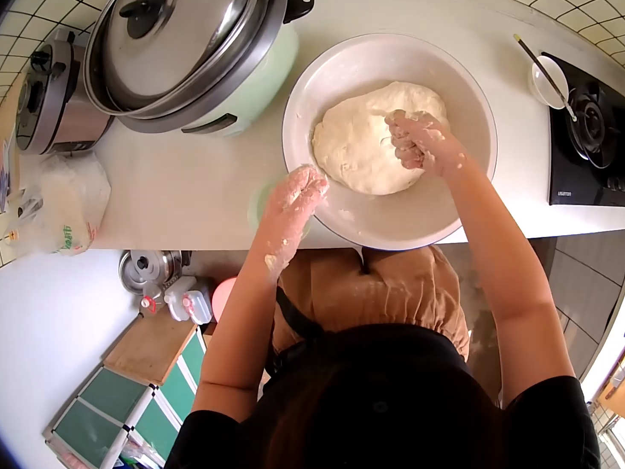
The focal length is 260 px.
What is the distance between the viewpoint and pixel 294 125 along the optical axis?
37.2cm

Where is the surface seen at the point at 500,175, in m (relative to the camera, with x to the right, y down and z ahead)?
(0.380, -0.121, 0.425)

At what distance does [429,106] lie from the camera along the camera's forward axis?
37.8cm

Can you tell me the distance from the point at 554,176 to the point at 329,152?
0.550m

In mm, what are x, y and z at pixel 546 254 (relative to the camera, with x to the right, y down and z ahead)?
(1310, 122, 1041)

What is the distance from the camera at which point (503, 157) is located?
0.415 meters

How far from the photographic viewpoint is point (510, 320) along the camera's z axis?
234 millimetres

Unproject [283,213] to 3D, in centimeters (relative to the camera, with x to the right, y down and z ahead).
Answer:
(-2.8, -2.0, 25.1)

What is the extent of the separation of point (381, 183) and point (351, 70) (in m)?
0.212

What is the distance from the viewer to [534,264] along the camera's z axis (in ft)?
0.719

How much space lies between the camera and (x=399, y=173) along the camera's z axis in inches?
17.33

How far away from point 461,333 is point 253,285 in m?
0.326

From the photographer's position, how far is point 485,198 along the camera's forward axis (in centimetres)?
24.7

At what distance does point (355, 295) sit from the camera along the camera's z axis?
1.250 ft

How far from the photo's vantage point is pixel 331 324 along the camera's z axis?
1.186 ft
